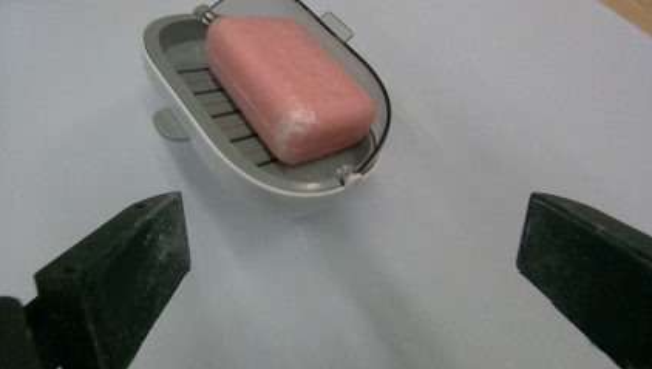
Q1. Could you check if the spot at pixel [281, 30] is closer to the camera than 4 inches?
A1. no

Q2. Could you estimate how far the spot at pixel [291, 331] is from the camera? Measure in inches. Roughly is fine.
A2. around 6 inches

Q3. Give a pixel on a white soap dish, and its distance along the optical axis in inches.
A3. [230, 165], 5 inches

